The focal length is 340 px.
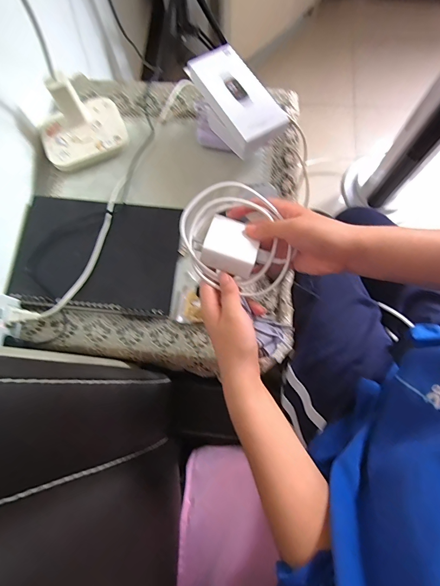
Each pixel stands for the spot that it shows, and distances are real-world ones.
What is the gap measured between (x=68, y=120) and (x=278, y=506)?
2.091 feet

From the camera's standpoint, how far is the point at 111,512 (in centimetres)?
34.0

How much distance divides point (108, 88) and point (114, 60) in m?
0.342

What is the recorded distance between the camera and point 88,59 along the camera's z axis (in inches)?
29.20

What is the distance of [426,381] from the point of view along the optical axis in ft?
1.056

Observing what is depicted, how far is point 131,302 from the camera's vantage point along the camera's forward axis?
51.7cm

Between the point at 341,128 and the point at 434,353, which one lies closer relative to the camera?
the point at 434,353

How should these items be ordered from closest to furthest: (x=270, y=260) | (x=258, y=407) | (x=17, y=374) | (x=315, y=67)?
1. (x=17, y=374)
2. (x=258, y=407)
3. (x=270, y=260)
4. (x=315, y=67)

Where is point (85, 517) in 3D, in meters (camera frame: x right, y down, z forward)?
(-0.125, 0.208, 0.314)

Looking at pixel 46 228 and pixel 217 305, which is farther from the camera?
pixel 46 228

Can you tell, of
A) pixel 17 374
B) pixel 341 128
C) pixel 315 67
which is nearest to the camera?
pixel 17 374

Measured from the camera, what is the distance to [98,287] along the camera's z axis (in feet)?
1.714

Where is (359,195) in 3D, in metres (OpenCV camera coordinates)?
(0.432, -0.301, 1.050)

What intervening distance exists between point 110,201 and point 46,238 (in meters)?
0.115

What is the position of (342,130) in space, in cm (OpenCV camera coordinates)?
(40.3, -53.5, 111.8)

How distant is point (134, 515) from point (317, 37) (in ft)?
5.072

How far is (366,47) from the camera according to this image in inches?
47.85

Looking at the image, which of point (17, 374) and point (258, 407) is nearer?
point (17, 374)

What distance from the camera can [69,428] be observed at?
0.360 meters

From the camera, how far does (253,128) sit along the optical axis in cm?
48.7

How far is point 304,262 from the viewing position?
1.185 ft

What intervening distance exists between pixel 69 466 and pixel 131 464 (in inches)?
3.28

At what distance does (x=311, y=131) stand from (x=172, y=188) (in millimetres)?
711
